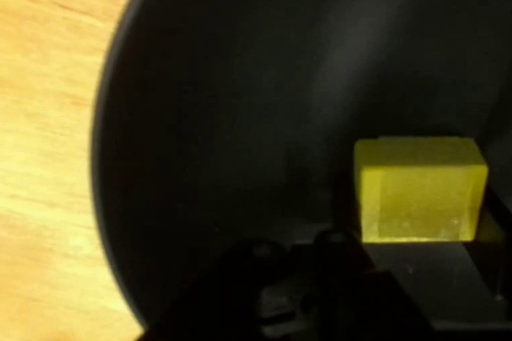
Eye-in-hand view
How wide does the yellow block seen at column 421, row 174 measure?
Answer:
For the yellow block seen at column 421, row 174, the width is 38 mm.
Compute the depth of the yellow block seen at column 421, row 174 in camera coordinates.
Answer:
From the lens, the yellow block seen at column 421, row 174 is about 146 mm away.
